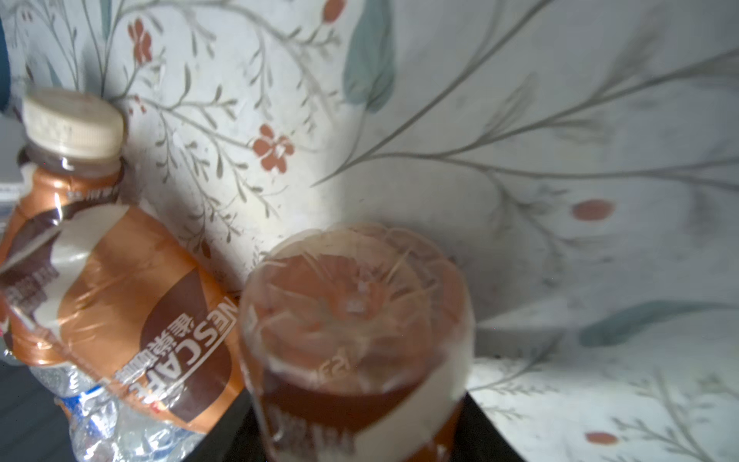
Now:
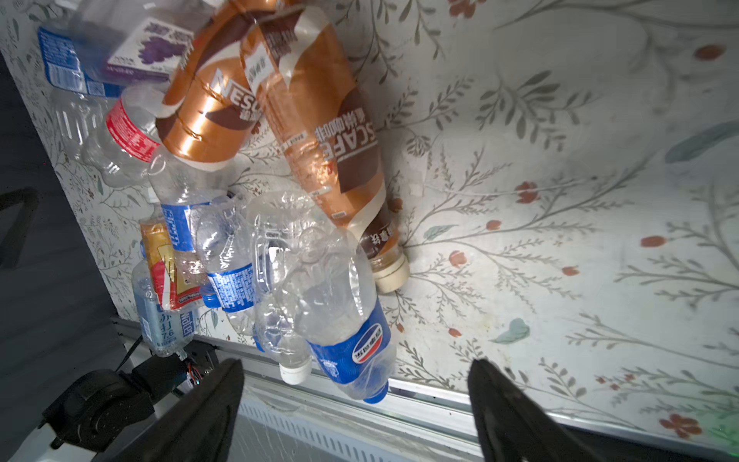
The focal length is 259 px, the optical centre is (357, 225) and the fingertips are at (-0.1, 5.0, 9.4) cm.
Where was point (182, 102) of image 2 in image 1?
[9, 320]
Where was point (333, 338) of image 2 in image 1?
out of view
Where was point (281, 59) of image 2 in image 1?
[35, 313]
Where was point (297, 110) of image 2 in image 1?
[85, 359]
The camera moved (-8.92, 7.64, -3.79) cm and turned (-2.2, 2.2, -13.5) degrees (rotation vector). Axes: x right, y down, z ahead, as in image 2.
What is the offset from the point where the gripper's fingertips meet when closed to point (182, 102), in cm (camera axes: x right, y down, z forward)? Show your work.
Match in image 1: (9, 320)
Lens distortion: small
Without the rotation = (9, 320) rotated by (2.2, -2.2, 13.5) degrees = (-30, 225)
Shift in x = -30 - 182 = -212 px
Pixels from centre = -30 - 357 = -387 px
Depth = (focal length * move right - pixels from centre * move ahead) / shift = (259 * (-8.92) - (-387) * (-3.79)) / (-212) = (-2310.28 - 1466.73) / (-212) = -3777.01 / (-212) = 17.8 cm
Right of the camera ≈ -12.0 cm
Down from the camera ≈ -7.9 cm
Offset = (right, down, depth) - fingertips = (-12.0, -7.9, 17.8) - (-0.1, 5.0, 9.4) = (-11.9, -12.9, 8.4) cm
Between the fingers? no
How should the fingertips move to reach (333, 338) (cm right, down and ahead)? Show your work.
Match in image 1: out of view, so can't triangulate
Depth ≈ 14.7 cm
Right of the camera ≈ -1.3 cm
Down from the camera ≈ 6.0 cm
Offset = (right, down, depth) - fingertips = (-1.3, 6.0, 14.7) - (-0.1, 5.0, 9.4) = (-1.2, 1.0, 5.3) cm
Between the fingers? no
